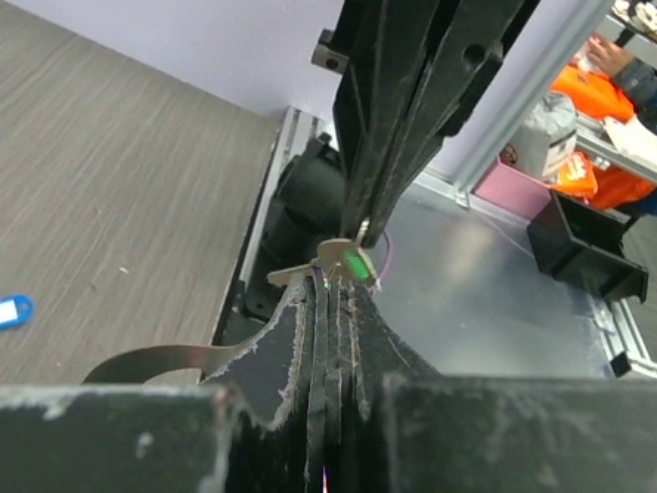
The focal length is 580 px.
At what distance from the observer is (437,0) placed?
7.70 inches

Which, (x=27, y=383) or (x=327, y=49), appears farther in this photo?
(x=27, y=383)

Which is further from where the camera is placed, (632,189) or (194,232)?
(632,189)

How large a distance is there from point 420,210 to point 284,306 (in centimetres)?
72.4

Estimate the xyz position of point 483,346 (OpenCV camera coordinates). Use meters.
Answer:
(0.182, 0.116, 0.681)

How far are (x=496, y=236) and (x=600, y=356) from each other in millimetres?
218

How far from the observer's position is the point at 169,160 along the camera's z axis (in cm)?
66.7

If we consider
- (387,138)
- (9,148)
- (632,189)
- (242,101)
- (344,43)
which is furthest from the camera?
(632,189)

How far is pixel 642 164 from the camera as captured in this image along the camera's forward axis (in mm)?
1306

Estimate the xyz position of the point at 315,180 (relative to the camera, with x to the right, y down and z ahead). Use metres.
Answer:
(-0.012, -0.060, 0.526)

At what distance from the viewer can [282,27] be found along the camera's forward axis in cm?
77.1

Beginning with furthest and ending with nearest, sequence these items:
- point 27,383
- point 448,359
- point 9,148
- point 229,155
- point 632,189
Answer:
point 632,189
point 229,155
point 448,359
point 9,148
point 27,383

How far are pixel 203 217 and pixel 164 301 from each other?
126 mm

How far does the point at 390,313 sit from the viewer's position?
65.1 cm

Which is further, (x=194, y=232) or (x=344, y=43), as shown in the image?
(x=194, y=232)

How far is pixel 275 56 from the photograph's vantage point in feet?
2.63

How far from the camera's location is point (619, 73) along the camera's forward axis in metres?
1.40

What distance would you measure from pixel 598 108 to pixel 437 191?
723mm

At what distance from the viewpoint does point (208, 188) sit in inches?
26.21

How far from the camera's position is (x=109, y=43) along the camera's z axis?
79.6cm

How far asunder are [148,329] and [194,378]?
58 mm

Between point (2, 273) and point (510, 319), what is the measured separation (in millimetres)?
568

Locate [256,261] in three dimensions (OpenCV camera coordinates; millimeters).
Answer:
(-74, 15, 602)
